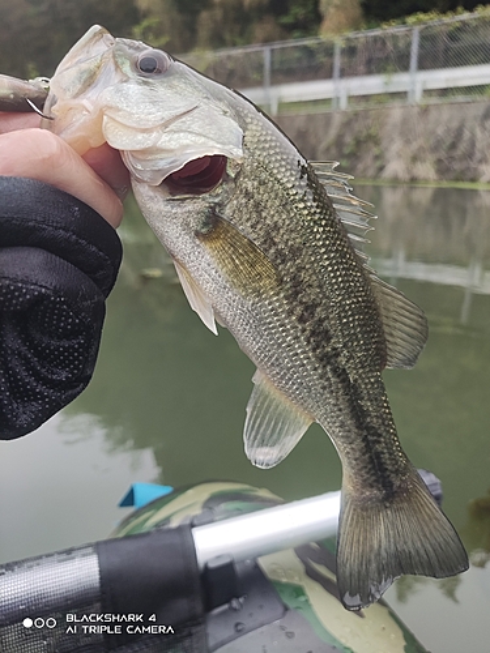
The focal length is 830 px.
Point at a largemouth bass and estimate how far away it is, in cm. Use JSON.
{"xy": [272, 285], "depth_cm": 37.0}
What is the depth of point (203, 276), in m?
0.368
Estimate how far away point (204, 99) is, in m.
0.364
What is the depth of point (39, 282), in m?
0.329
